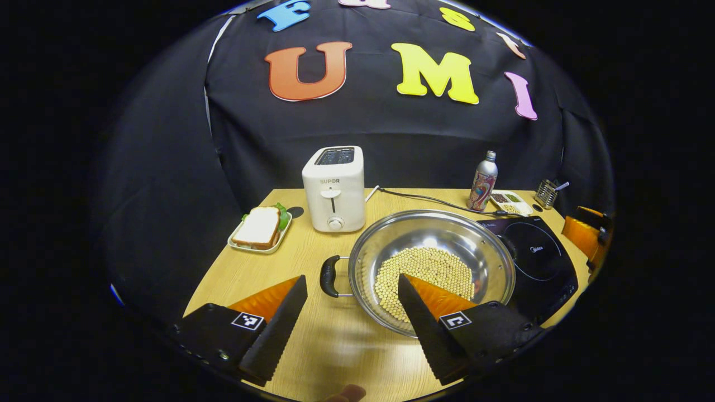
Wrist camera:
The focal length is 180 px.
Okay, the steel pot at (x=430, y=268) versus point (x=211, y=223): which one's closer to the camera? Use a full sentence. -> For the steel pot at (x=430, y=268) versus point (x=211, y=223), closer to the camera is the steel pot at (x=430, y=268).
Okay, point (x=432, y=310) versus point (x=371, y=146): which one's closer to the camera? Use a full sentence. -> For point (x=432, y=310) versus point (x=371, y=146), closer to the camera is point (x=432, y=310).
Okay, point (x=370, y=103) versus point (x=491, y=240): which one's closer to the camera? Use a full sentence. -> For point (x=370, y=103) versus point (x=491, y=240), closer to the camera is point (x=491, y=240).
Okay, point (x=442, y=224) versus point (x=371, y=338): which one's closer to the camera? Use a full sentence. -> For point (x=442, y=224) versus point (x=371, y=338), closer to the camera is point (x=371, y=338).
